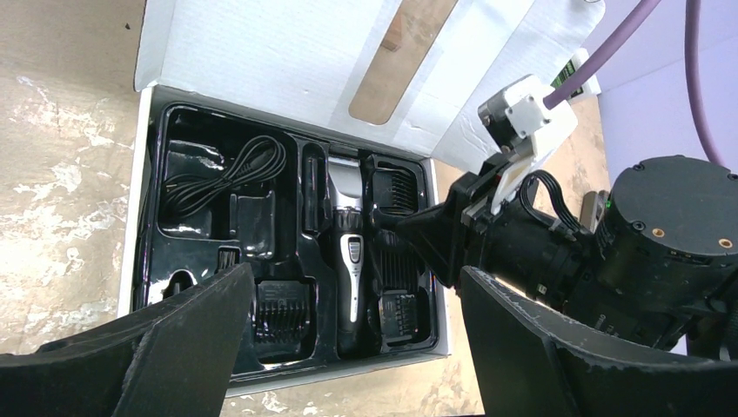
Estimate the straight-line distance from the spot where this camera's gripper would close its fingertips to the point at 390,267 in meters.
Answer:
0.21

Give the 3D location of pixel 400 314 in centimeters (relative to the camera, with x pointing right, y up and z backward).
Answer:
(2.4, -9.6, -34.9)

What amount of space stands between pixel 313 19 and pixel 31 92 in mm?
203

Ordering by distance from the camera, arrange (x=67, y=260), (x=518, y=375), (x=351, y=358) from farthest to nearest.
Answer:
(x=351, y=358), (x=67, y=260), (x=518, y=375)

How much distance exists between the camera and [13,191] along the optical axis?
241mm

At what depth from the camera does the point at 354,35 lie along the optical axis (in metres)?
0.28

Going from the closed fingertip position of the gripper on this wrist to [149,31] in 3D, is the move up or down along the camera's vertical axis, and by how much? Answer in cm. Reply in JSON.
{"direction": "up", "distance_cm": 12.1}

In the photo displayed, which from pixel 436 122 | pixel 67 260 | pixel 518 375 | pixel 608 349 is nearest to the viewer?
pixel 608 349

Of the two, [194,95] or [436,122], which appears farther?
[436,122]

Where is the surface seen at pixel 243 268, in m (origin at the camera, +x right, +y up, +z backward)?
(-0.048, -0.021, -0.137)

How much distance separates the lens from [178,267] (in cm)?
24.1

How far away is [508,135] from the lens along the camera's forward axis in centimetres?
21.7

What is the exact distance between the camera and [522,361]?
8.6 centimetres

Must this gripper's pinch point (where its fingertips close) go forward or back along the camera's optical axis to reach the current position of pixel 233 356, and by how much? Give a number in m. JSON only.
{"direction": "back", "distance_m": 0.022}

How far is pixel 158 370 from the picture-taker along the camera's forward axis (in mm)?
82

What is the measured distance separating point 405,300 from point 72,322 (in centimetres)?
25.5

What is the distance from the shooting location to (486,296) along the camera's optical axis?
112 millimetres

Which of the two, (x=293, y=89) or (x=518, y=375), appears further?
(x=293, y=89)

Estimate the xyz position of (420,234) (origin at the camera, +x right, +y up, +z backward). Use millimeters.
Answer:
(39, -20, -319)

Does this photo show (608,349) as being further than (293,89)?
No

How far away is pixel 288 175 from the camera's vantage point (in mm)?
318

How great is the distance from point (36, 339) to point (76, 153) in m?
0.13

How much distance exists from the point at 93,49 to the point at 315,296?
258 mm

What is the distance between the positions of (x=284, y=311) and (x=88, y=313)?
130 mm

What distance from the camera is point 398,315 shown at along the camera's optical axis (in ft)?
1.14

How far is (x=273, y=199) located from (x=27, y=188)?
16.4cm

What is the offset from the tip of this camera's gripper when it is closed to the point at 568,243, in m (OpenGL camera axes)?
(0.125, 0.005, -0.076)
